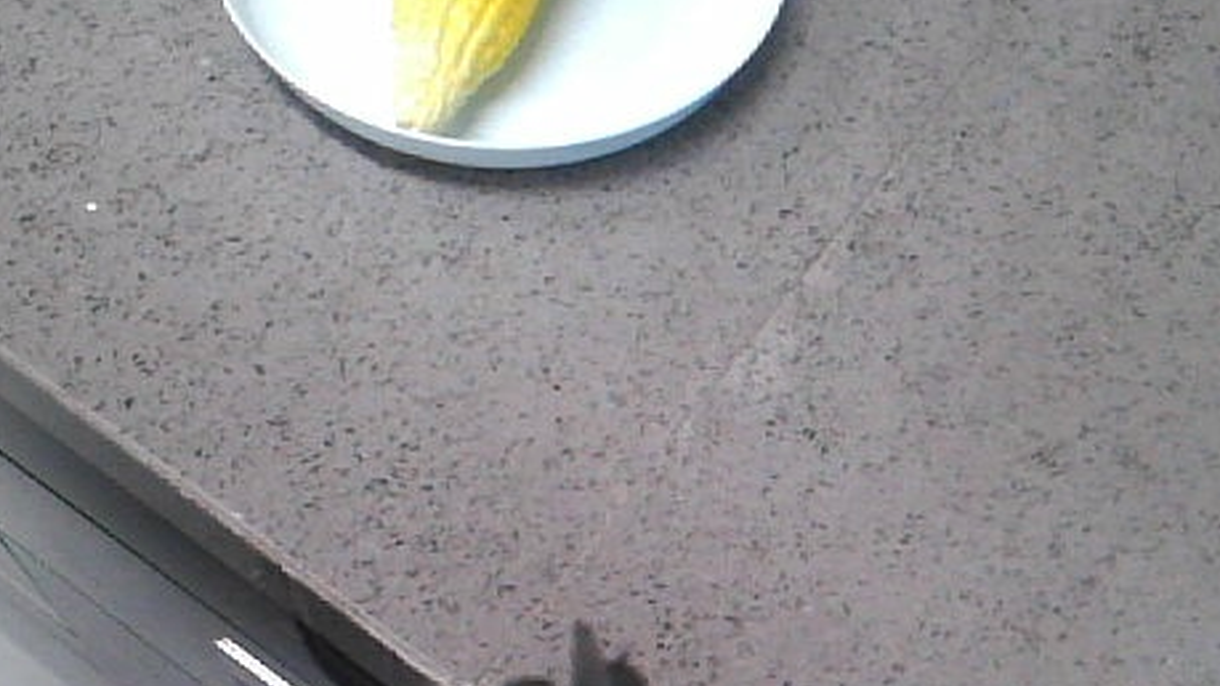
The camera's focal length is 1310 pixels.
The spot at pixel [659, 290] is 0 millimeters above the work surface.
